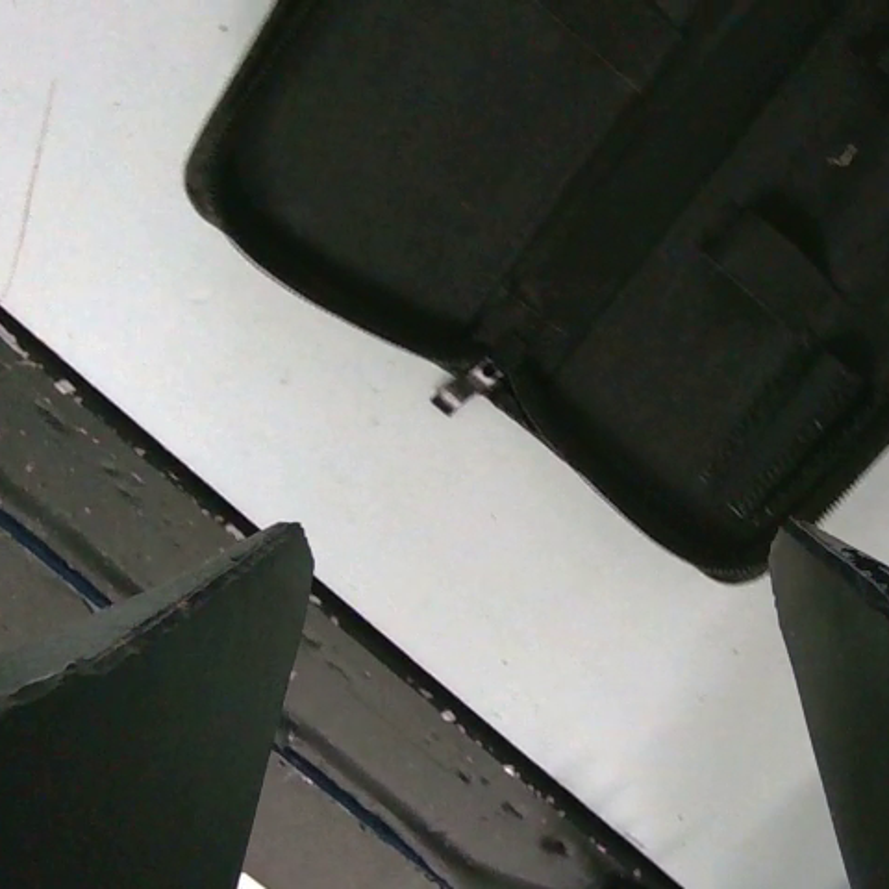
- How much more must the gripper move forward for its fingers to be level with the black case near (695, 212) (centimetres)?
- 12.0 centimetres
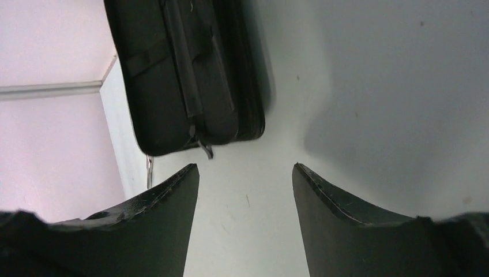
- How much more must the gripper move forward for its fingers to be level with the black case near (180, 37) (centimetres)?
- 13.8 centimetres
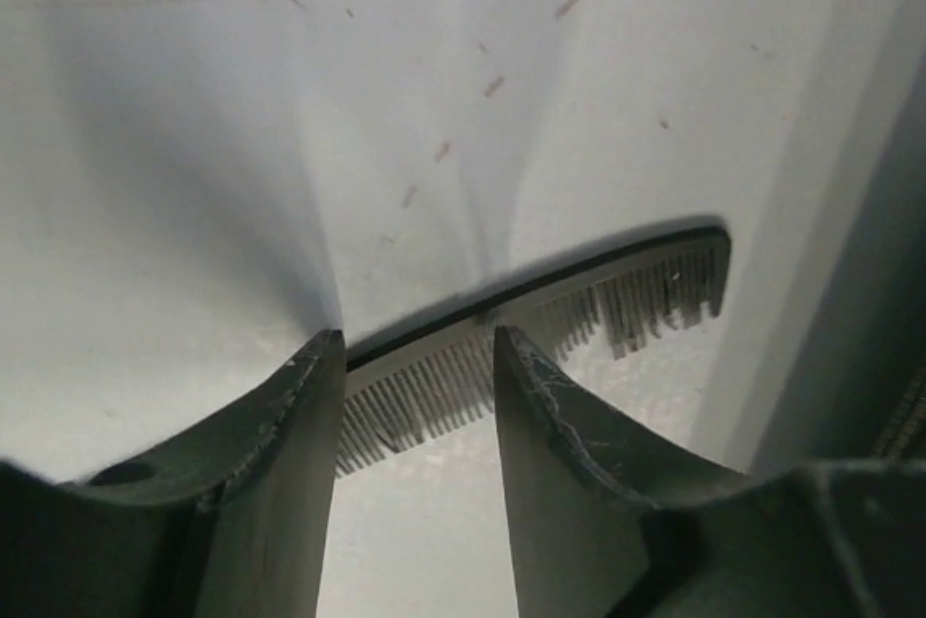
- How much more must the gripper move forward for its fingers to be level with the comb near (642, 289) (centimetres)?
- 1.9 centimetres
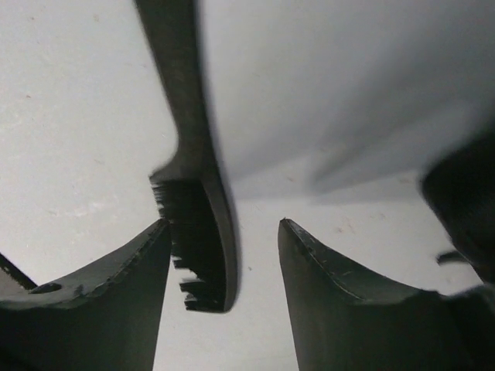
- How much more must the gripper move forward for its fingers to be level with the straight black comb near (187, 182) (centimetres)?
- 1.8 centimetres
